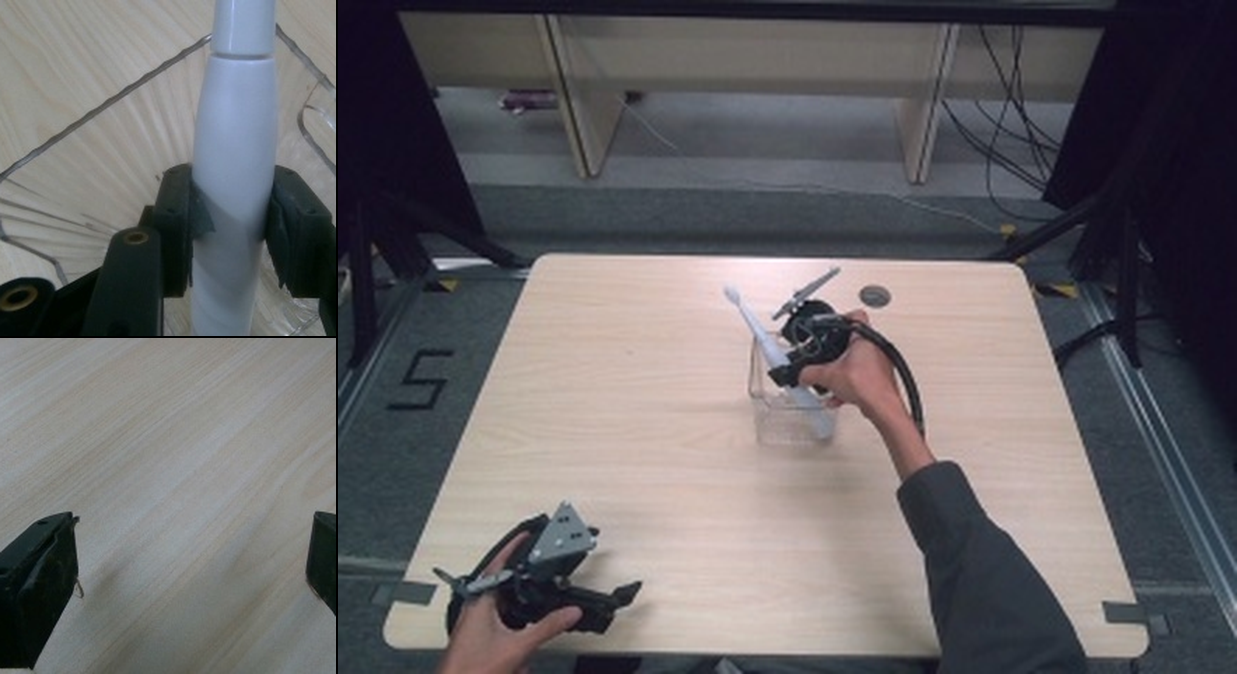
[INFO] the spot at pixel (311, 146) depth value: 18.6 cm
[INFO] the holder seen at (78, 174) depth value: 20.1 cm
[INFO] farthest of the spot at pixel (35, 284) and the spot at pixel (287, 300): The spot at pixel (287, 300)
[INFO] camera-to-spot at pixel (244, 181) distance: 8.4 cm
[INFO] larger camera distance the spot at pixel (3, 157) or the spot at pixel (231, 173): The spot at pixel (3, 157)
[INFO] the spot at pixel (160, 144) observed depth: 20.0 cm
